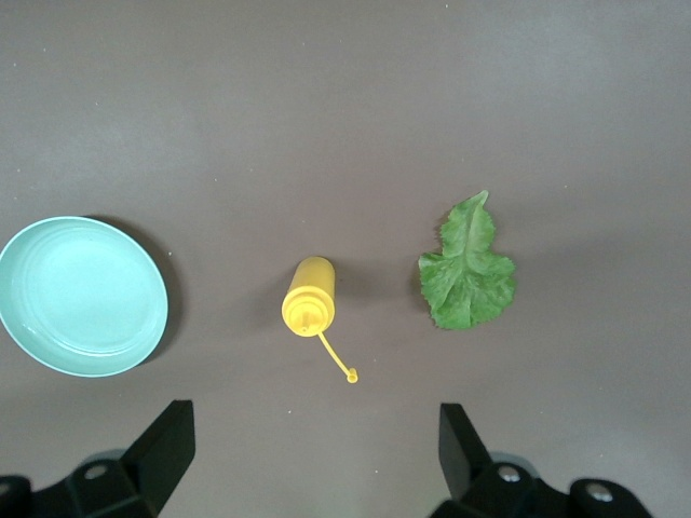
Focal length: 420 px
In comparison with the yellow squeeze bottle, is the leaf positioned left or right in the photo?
right

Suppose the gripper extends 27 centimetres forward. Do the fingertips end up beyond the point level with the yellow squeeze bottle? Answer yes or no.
yes

